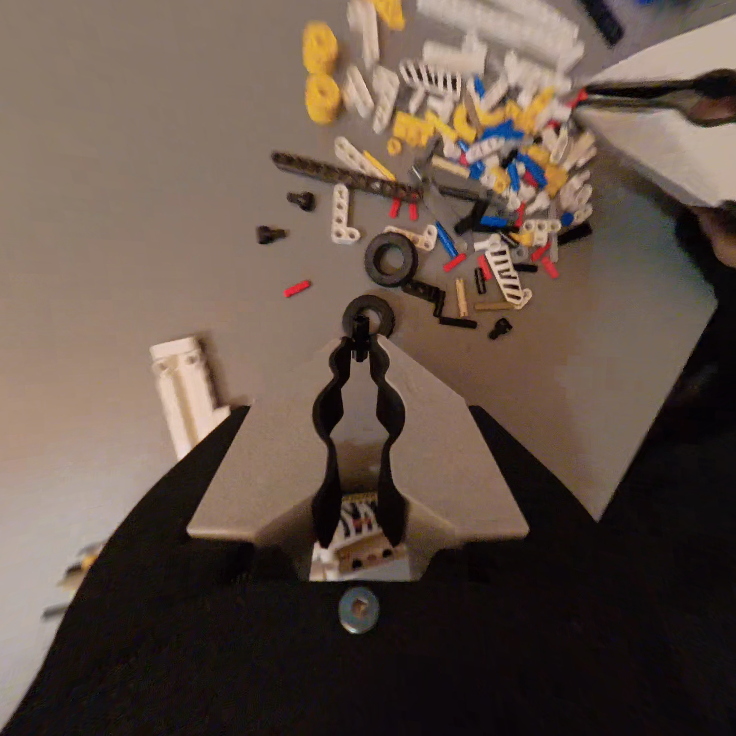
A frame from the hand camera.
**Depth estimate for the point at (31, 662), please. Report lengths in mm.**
183 millimeters

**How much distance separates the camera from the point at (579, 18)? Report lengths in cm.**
23.4 centimeters

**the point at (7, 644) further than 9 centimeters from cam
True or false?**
true

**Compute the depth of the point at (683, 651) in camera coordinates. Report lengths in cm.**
20.0 centimeters

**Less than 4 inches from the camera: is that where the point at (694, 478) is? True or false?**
false

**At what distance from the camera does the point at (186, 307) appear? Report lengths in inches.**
7.6 inches

